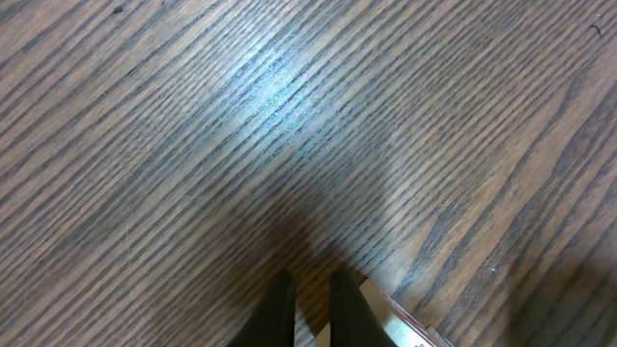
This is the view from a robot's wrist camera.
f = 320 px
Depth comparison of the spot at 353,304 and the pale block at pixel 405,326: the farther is the pale block at pixel 405,326.
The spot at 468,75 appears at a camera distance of 0.118 meters.
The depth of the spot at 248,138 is 0.114 meters.
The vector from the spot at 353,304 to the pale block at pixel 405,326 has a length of 0.049 meters.
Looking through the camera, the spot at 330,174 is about 0.116 meters away.
